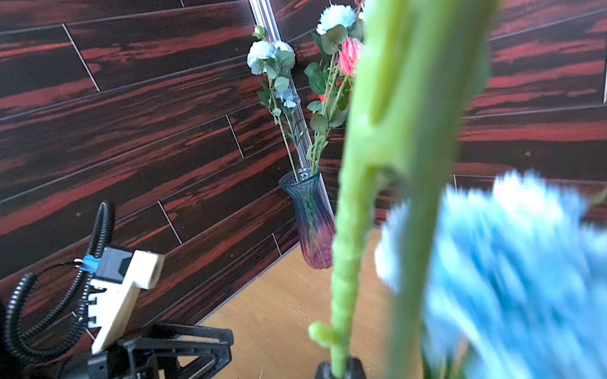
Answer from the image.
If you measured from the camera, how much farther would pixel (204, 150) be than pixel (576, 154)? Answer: 13.5 in behind.
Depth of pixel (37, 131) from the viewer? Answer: Roughly 23.1 in.
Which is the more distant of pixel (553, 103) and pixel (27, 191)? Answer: The farther one is pixel (27, 191).
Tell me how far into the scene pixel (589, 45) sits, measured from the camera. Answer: About 14.6 in.
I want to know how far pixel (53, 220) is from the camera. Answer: Somewhere near 23.8 in.
